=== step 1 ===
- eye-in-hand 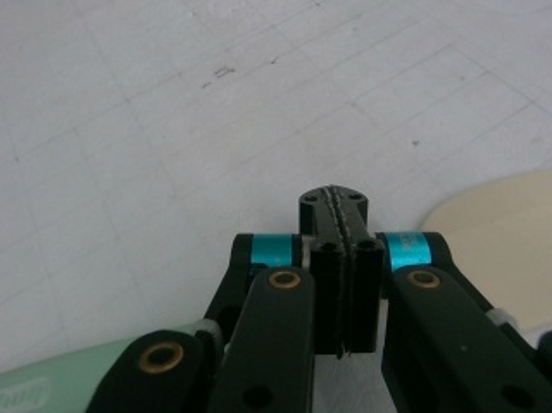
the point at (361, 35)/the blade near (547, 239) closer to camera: the blade near (547, 239)
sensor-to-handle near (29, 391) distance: 100 mm
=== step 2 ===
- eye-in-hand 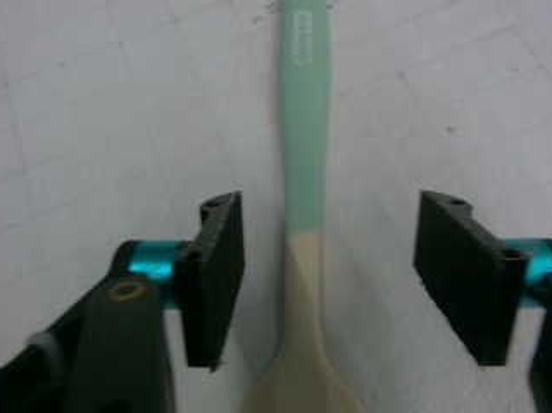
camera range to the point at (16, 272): 132 mm
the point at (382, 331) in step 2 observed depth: 113 mm
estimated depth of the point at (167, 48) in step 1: 170 mm
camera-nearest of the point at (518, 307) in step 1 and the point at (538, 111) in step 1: the point at (518, 307) in step 1
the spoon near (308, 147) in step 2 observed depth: 131 mm
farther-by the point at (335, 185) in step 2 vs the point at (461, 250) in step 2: 52 mm
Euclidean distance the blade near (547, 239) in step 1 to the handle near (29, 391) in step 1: 145 mm
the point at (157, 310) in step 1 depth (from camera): 110 mm
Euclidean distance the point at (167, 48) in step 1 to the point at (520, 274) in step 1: 161 mm
